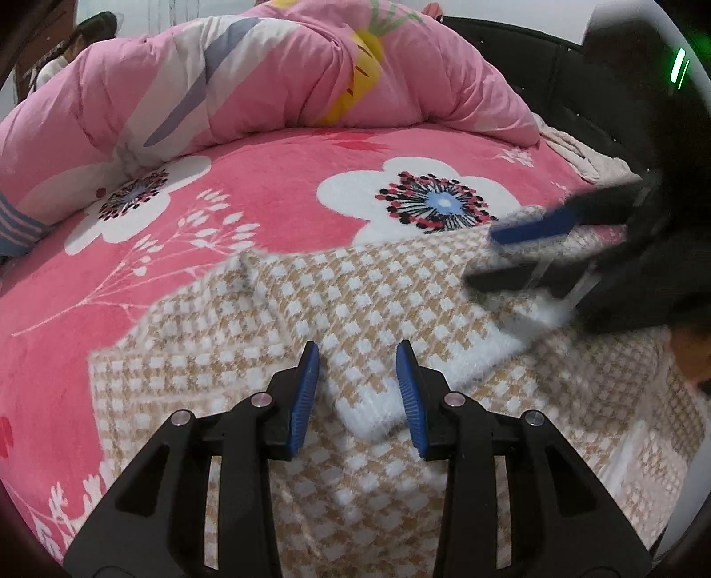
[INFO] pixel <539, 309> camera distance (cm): 14.5
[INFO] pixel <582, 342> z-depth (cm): 13.8
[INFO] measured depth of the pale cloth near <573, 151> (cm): 47.5
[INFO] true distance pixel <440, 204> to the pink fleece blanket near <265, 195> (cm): 18.3
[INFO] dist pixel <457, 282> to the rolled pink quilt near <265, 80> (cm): 36.9
